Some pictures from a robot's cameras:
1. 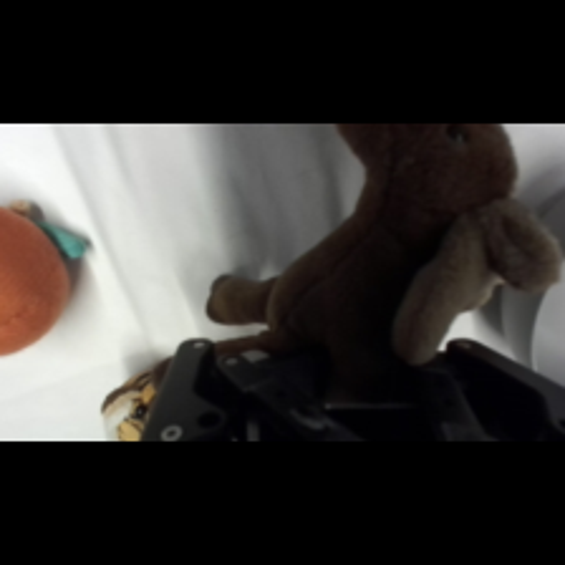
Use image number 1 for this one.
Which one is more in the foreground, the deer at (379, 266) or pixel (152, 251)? the deer at (379, 266)
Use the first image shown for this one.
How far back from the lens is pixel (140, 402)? 21.0 centimeters
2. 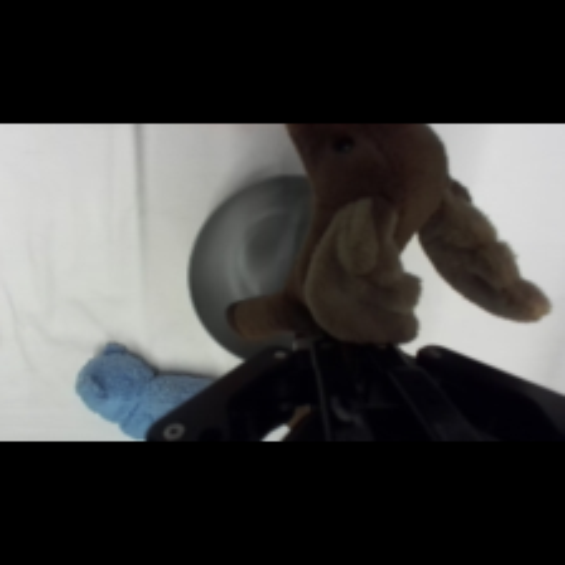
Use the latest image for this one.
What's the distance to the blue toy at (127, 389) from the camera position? 30.1 centimeters
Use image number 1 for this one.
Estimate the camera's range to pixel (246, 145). 18.9 centimeters
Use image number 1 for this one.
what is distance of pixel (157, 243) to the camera 21.1 centimeters
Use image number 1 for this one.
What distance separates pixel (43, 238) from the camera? 18.7 centimeters
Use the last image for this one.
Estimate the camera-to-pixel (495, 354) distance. 37.8 centimeters
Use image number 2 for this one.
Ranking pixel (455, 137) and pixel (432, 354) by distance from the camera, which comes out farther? pixel (455, 137)
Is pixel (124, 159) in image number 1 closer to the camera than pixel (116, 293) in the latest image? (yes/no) yes
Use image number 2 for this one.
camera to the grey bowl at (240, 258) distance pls 28.9 centimeters
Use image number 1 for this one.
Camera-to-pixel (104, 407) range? 20.5 centimeters
